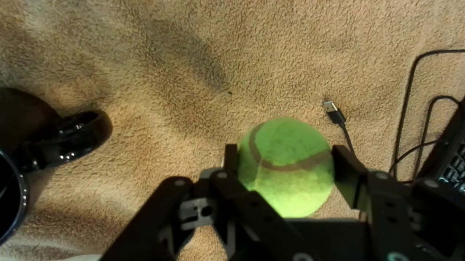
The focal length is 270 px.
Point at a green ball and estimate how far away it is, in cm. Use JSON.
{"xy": [286, 165], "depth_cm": 13.9}
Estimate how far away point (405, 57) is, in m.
0.31
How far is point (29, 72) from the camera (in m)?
0.20
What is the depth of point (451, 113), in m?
0.37
